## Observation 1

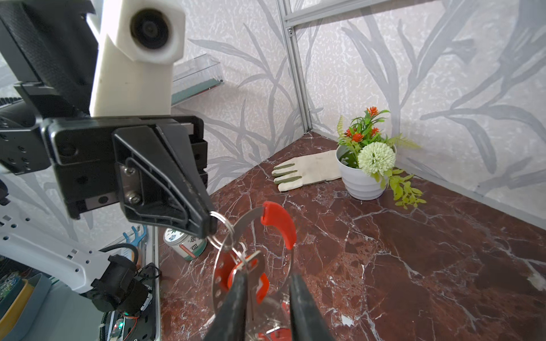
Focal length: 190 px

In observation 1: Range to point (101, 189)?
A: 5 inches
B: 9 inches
A
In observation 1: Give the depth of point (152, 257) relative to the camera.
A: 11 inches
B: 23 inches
B
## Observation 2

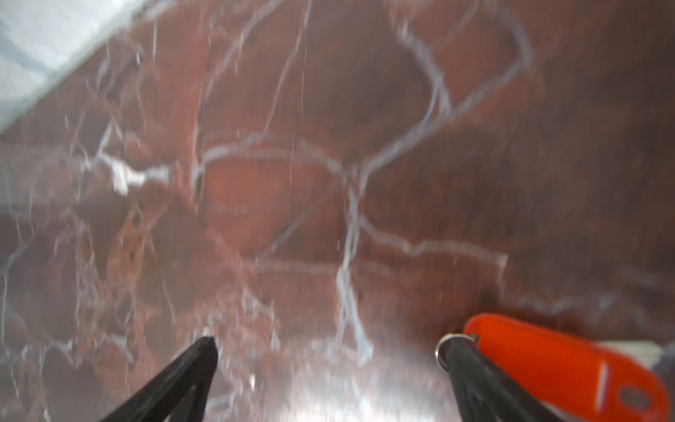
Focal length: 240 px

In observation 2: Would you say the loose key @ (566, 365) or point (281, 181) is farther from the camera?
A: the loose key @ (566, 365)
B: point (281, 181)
B
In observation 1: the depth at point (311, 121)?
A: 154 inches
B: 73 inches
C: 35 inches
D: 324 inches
C
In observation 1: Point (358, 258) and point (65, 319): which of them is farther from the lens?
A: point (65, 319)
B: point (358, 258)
A
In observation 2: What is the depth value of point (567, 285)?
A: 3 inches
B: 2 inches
A
